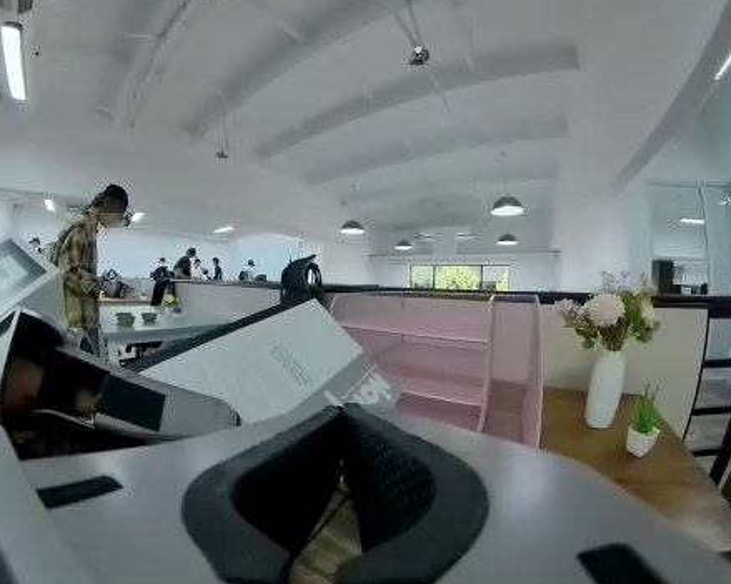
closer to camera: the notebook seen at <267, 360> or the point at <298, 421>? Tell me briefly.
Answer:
The point at <298, 421> is in front.
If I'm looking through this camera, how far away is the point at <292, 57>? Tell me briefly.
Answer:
Maybe 2140 millimeters.
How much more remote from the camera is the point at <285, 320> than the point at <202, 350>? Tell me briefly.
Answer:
61 millimeters behind.
